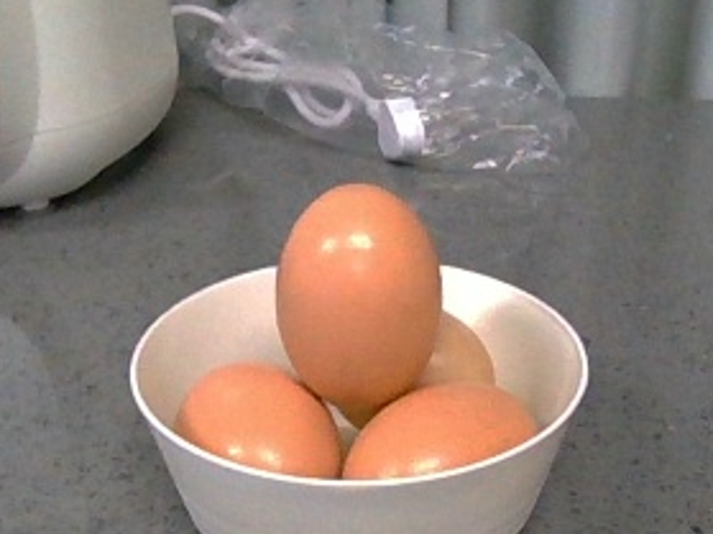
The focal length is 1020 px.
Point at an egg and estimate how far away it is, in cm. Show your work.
Position in the image: (244, 412)
Edge pixels: (189, 392), (342, 443)
Size in the image = sqrt((342 - 189)**2 + (443 - 392)**2) = 161 px
Physical size ~ 4.3 cm
Distance = focal length * physical size / size in the image = 1020 * 4.3 / 161 = 27.2 cm
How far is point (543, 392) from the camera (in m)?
0.29
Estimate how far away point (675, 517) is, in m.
0.29
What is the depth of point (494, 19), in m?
0.66
